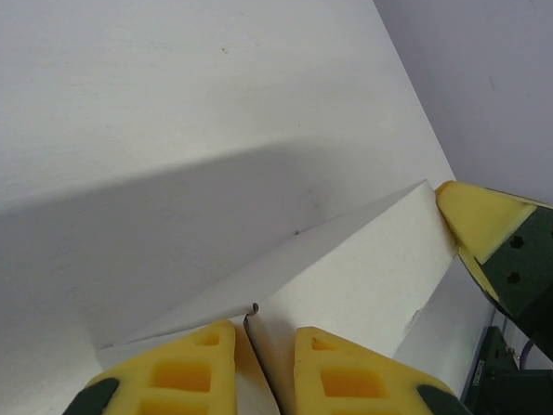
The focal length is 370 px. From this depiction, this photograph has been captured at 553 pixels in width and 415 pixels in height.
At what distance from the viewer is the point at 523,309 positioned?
156 millimetres

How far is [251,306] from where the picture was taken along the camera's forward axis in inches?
3.64

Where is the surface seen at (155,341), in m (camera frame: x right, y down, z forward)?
(-0.039, 0.044, 0.117)

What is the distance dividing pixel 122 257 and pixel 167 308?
0.033 meters

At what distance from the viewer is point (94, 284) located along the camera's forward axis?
0.505 feet

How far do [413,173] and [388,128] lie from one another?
0.063m

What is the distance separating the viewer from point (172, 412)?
0.057 m

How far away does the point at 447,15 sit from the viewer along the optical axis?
0.523 m

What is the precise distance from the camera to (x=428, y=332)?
346 mm

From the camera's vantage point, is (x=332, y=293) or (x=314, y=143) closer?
(x=332, y=293)

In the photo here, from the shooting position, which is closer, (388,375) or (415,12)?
(388,375)

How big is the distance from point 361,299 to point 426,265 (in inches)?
2.16

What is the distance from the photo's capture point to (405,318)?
0.442 feet

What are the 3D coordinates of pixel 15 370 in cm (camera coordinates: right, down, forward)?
(-9.3, 5.8, 12.6)

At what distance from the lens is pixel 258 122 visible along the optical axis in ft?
0.878

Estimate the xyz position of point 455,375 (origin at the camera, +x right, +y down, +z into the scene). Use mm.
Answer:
(175, 164, 355)

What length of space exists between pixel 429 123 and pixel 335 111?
0.874 ft

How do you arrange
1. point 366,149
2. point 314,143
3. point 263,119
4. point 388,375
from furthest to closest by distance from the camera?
point 366,149 → point 314,143 → point 263,119 → point 388,375

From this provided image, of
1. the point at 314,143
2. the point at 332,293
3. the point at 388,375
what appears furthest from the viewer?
the point at 314,143

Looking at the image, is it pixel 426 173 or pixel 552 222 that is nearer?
pixel 552 222

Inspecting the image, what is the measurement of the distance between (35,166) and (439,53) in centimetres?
56.1

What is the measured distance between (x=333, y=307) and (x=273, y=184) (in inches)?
6.14

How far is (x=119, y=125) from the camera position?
186 mm
